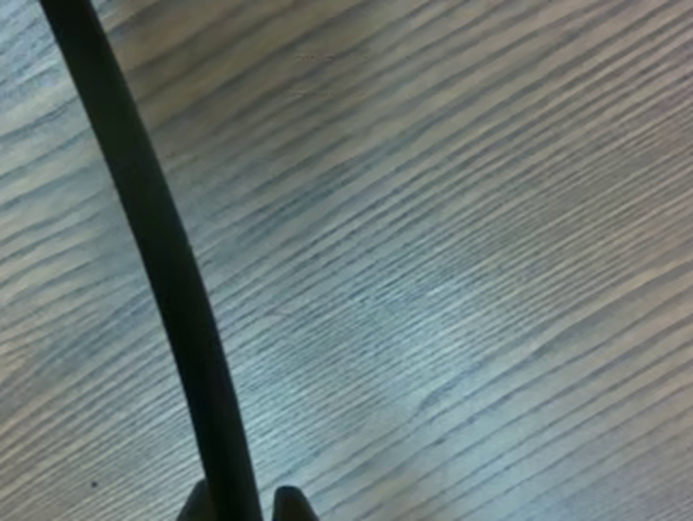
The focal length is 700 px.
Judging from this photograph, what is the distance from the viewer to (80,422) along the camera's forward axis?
0.769 feet

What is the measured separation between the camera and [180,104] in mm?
197

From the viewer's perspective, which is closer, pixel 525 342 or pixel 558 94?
pixel 558 94

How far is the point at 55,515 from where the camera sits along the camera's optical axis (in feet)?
0.816

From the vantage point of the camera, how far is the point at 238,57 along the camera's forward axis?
195 mm

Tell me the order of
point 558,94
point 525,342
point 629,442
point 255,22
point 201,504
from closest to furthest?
point 201,504 → point 255,22 → point 558,94 → point 525,342 → point 629,442

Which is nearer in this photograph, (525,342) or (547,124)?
(547,124)

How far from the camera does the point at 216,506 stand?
73mm

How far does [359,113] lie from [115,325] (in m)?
0.103

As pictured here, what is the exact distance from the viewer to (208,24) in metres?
0.190

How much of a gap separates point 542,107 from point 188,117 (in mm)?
108

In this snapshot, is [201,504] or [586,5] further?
[586,5]

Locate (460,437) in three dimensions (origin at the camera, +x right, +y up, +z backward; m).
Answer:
(0.043, -0.068, -0.273)

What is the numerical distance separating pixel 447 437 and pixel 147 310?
0.125 metres

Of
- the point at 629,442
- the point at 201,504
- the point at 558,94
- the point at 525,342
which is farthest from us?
the point at 629,442

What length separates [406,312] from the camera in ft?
0.800

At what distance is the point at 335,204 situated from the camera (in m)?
0.221

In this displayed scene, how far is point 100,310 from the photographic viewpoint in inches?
8.59

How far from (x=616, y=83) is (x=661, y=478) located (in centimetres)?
17.3

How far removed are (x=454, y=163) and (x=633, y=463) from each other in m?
0.159

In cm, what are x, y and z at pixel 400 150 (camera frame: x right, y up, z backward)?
(1.6, 3.4, -21.8)

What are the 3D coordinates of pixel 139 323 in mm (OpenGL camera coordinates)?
(-68, -21, -224)

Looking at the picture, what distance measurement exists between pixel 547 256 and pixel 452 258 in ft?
0.110
